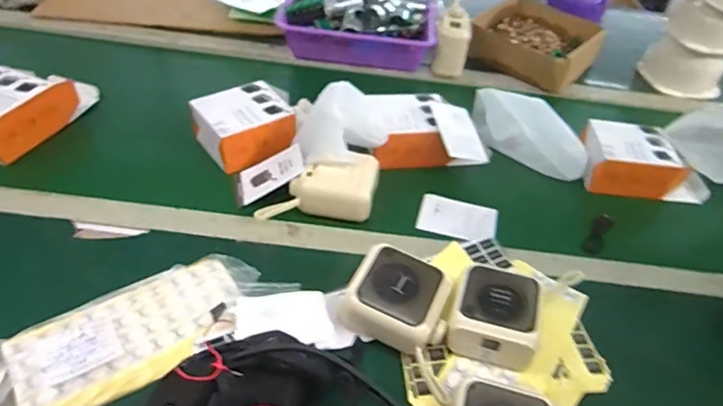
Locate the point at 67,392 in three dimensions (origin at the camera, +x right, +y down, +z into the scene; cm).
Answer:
(-25.9, 16.9, 44.7)

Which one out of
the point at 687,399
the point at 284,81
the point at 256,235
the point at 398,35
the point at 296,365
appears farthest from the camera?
the point at 284,81

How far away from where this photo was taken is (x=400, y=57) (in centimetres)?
89.9

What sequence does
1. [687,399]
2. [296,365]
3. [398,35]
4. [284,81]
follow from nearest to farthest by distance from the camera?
[296,365], [687,399], [398,35], [284,81]

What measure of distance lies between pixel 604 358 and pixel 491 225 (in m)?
0.215

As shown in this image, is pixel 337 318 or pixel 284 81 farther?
pixel 284 81

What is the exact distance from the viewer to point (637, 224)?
26.95 inches

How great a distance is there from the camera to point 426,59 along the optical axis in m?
0.903

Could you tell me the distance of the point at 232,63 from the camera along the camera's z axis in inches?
37.80

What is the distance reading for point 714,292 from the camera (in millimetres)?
575

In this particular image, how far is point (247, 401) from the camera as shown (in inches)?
15.21

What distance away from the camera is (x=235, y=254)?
0.576 m

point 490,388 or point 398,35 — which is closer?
point 490,388

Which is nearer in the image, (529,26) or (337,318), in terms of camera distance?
(337,318)

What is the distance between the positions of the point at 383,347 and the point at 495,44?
65.5 cm

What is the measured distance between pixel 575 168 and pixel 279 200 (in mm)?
424

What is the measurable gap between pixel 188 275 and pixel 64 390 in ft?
0.509

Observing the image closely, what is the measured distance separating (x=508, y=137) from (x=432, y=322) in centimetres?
36.6

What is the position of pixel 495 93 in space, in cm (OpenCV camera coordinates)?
(19.7, -15.8, 73.4)

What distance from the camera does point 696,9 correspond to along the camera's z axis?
88.1 cm

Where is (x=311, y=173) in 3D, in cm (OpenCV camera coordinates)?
(-6.1, -3.6, 63.5)

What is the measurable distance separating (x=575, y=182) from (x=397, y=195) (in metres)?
0.269

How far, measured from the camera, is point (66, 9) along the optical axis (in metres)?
1.056
